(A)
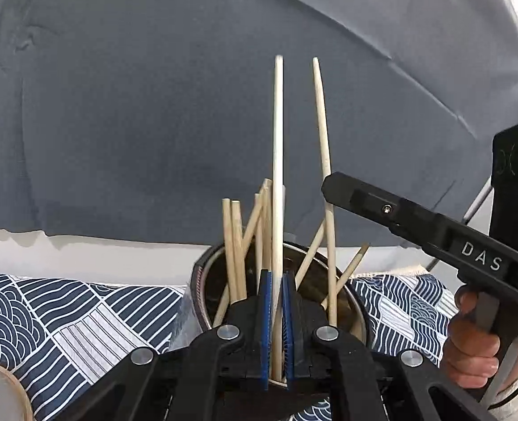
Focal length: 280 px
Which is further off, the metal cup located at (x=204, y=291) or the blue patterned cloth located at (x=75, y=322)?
the blue patterned cloth

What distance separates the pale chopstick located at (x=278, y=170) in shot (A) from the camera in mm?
Approximately 141 mm.

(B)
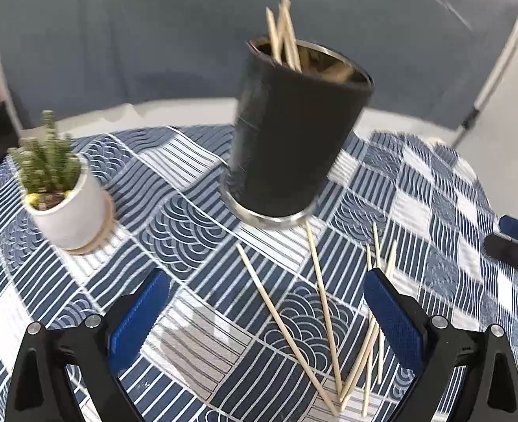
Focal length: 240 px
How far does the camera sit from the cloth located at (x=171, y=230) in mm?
229 mm or so.

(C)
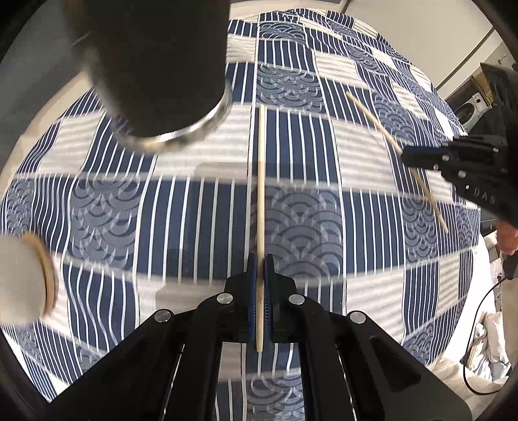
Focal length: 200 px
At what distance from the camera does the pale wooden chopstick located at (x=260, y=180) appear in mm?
Around 143 mm.

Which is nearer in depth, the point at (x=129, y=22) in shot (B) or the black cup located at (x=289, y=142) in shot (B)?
Should be the black cup located at (x=289, y=142) in shot (B).

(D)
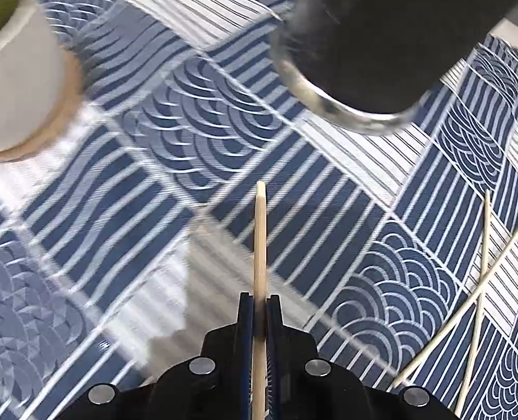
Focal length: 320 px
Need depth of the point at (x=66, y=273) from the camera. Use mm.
Close to 135 mm.

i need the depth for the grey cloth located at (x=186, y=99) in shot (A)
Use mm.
Depth: 229 mm.

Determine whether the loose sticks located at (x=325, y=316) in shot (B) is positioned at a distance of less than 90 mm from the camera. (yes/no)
no

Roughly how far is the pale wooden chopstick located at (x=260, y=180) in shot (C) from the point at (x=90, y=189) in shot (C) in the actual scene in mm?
It comes to 141 mm.

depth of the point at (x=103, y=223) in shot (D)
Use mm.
Roughly 146 mm.

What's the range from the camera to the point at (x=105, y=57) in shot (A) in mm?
It's about 176 mm away.

